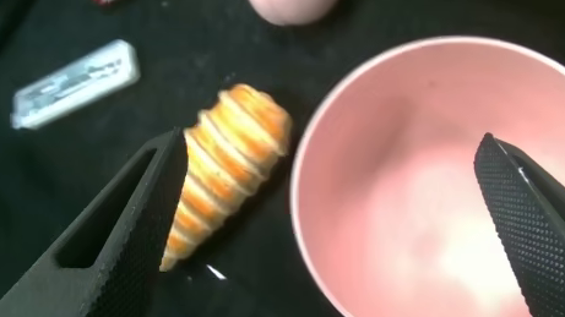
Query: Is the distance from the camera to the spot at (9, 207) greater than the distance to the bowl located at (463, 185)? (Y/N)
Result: Y
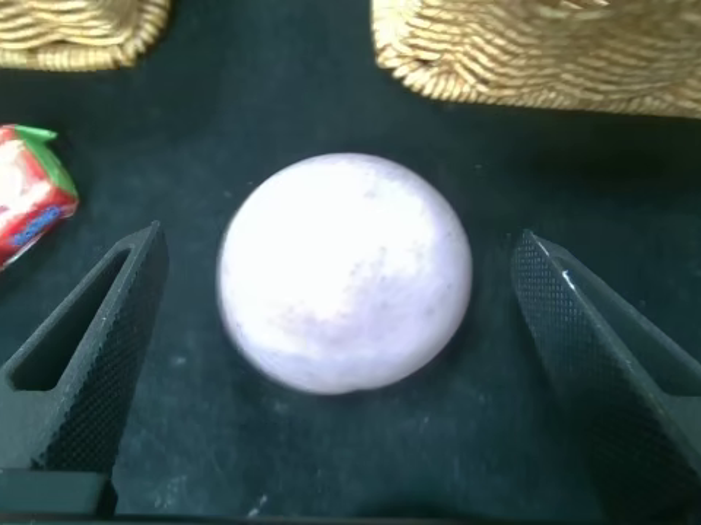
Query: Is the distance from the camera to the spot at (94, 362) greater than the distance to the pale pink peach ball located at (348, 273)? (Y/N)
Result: N
